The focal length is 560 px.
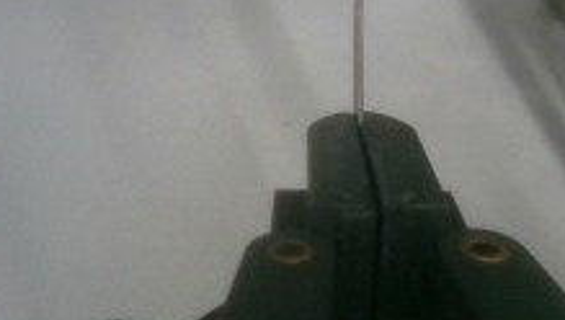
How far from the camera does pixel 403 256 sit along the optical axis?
76mm

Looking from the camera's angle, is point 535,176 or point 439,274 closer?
point 439,274

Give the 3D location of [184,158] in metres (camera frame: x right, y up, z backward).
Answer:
(-0.030, 0.001, -0.174)

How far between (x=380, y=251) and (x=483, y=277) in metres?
0.016

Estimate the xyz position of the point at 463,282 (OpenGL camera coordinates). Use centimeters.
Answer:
(2.1, -1.4, -6.5)

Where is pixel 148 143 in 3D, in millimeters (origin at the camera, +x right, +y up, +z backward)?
(-41, 5, -176)

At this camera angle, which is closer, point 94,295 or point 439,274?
point 439,274

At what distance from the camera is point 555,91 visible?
175mm

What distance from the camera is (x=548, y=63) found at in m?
0.177

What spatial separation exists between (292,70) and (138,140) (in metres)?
0.053

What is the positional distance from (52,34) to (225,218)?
8.5 cm

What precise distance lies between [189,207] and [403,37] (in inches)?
3.46

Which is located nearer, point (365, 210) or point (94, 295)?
point (365, 210)

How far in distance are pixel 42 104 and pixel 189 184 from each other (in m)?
0.055

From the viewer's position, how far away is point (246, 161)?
0.568 ft

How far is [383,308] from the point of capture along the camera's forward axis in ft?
0.256

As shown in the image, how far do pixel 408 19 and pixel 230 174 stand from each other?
0.256 feet

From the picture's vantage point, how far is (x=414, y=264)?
0.252 feet

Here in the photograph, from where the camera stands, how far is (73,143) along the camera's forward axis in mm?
177

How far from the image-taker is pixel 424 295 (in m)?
0.076

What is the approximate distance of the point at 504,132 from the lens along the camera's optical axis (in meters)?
0.172
